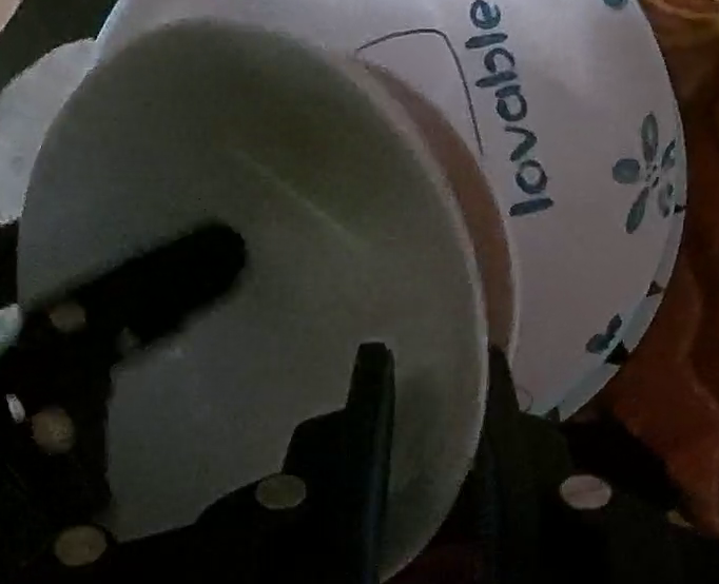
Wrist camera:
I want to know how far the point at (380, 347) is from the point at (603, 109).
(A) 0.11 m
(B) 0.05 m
A
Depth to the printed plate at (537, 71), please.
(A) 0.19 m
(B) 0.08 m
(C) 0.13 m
A
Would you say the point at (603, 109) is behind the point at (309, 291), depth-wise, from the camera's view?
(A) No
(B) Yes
B
